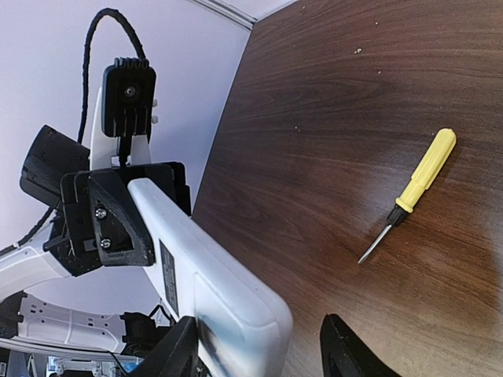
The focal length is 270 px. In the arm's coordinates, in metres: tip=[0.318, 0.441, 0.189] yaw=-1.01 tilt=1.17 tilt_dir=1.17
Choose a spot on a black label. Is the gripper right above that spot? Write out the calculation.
Black label: at (168, 261)
Where the gripper would land: (259, 329)
Offset right in the picture ≈ -0.024 m
Offset up in the picture ≈ 0.028 m
Picture right, in the arm's axes = (cos(yaw), sin(yaw)) = (cos(-1.01), sin(-1.01)) = (0.532, -0.847)
Picture up, in the arm's axes = (-sin(yaw), cos(yaw)) = (0.847, 0.532)
Move = offset right × picture right + offset up × picture up = -0.024 × (0.532, -0.847) + 0.028 × (0.847, 0.532) = (0.011, 0.035) m
Target = tip + move = (0.318, 0.441) + (0.011, 0.035) = (0.329, 0.476) m
Distance to move = √(0.011² + 0.035²) = 0.037 m
Lined up (within 0.02 m)? 0.037 ≥ 0.02, so no
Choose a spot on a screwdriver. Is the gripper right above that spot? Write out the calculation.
Screwdriver: at (438, 151)
Where the gripper would land: (259, 329)
Offset right in the picture ≈ 0.050 m
Offset up in the picture ≈ 0.116 m
Picture right, in the arm's axes = (cos(yaw), sin(yaw)) = (cos(-1.01), sin(-1.01)) = (0.532, -0.847)
Picture up, in the arm's axes = (-sin(yaw), cos(yaw)) = (0.847, 0.532)
Move = offset right × picture right + offset up × picture up = 0.050 × (0.532, -0.847) + 0.116 × (0.847, 0.532) = (0.125, 0.019) m
Target = tip + move = (0.318, 0.441) + (0.125, 0.019) = (0.443, 0.460) m
Distance to move = √(0.125² + 0.019²) = 0.126 m
Lined up (within 0.02 m)? 0.126 ≥ 0.02, so no
